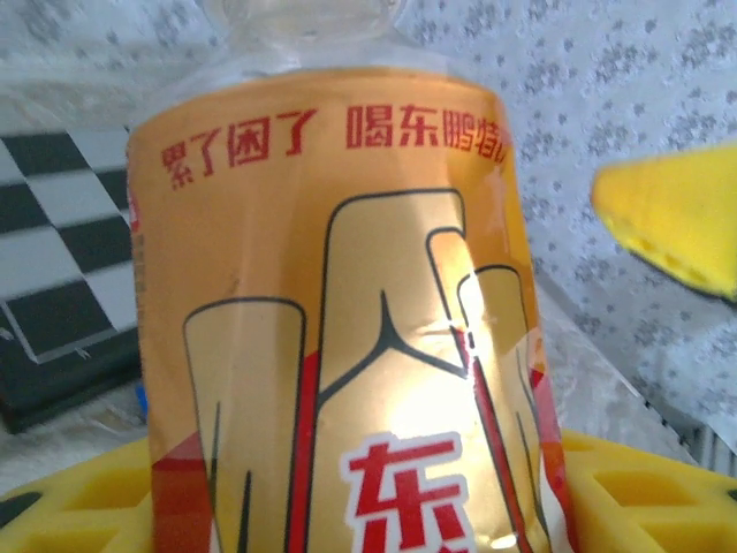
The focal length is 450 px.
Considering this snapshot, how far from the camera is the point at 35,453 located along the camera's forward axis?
0.240 m

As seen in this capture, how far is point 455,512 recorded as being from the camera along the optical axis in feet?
0.166

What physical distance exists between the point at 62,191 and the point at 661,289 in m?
0.641

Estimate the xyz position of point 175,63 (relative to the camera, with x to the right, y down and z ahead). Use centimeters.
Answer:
(-22.2, -23.8, 50.1)

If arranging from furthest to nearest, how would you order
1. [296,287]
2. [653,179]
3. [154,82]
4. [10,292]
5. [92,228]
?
1. [154,82]
2. [92,228]
3. [10,292]
4. [653,179]
5. [296,287]

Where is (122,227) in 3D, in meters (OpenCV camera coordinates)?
(-0.166, -0.033, 0.296)

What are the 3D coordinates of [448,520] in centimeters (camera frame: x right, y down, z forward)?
(0.8, 2.7, 5.0)

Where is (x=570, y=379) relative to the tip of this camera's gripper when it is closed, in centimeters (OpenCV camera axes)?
(22.1, 8.1, 41.5)

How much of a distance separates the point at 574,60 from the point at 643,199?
473 mm

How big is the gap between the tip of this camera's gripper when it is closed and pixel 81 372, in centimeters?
21.3

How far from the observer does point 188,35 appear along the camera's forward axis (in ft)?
1.617

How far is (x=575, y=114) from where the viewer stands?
1.858 ft

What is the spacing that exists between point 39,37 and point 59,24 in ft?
0.066

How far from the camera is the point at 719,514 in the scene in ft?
0.185

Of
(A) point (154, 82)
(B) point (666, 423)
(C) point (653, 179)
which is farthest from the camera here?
(B) point (666, 423)

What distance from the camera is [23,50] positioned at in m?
0.395

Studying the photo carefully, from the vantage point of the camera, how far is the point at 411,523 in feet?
0.161

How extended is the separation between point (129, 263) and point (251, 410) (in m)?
0.274

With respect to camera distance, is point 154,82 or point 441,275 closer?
point 441,275

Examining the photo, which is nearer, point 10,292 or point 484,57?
point 10,292

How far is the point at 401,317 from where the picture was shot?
2.04 inches

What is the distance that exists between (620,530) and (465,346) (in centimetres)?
2.9

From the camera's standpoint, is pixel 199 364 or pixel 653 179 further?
pixel 653 179

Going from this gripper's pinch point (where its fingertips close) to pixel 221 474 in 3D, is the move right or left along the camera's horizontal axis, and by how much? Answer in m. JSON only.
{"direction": "left", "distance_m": 0.019}

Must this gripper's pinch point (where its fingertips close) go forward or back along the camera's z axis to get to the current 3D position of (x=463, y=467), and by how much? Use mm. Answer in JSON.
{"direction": "back", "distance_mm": 41}

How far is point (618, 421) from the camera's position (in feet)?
1.663

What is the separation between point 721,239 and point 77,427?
0.325m
